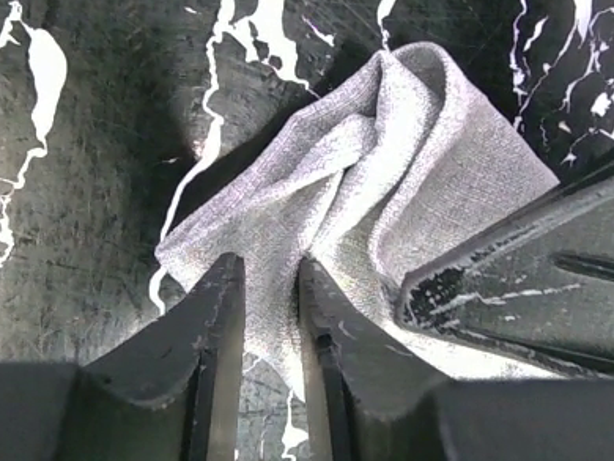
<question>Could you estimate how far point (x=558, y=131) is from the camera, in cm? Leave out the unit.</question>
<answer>20</answer>
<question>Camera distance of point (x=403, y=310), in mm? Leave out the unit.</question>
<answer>143</answer>
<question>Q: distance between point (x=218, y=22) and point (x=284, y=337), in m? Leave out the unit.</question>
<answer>0.09</answer>
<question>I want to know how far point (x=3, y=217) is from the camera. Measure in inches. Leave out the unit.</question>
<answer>6</answer>
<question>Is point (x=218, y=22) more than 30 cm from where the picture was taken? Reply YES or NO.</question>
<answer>NO</answer>
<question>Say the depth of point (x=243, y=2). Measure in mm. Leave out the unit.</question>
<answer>156</answer>
